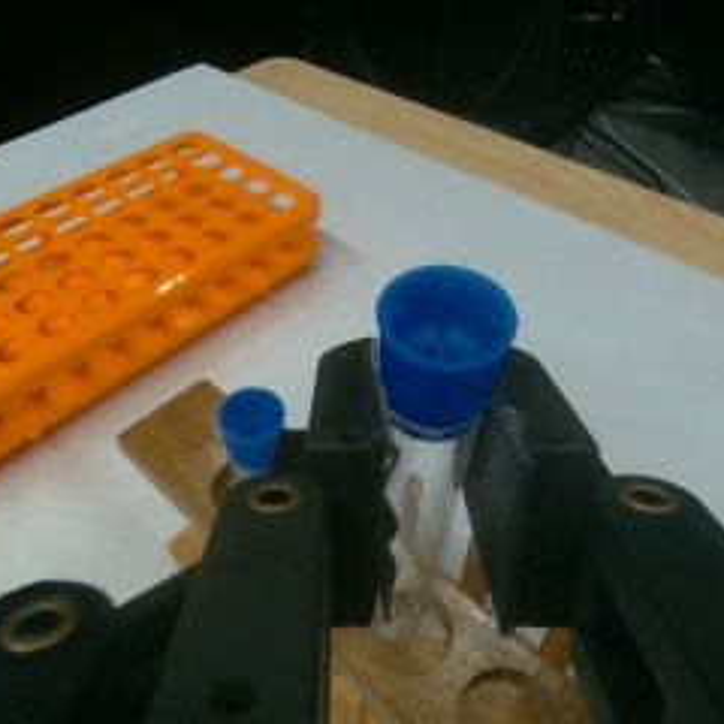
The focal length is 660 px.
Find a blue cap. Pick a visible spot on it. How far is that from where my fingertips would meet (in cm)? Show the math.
Where the fingertips would meet: pixel (409, 399), depth ~ 11.2 cm
Blue cap: pixel (444, 309), depth ~ 7.6 cm
Forward = object depth - fingertip depth = 7.6 - 11.2 = -3.6 cm
Right of the fingertips ~ 0.1 cm
Down from the fingertips ~ -1.3 cm
Straight-line distance = sqrt(forward**2 + right**2 + down**2) = sqrt((-3.6)**2 + 0.1**2 + (-1.3)**2) = 3.8 cm
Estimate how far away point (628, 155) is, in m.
1.710
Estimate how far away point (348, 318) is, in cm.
36.6
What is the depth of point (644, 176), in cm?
163.9
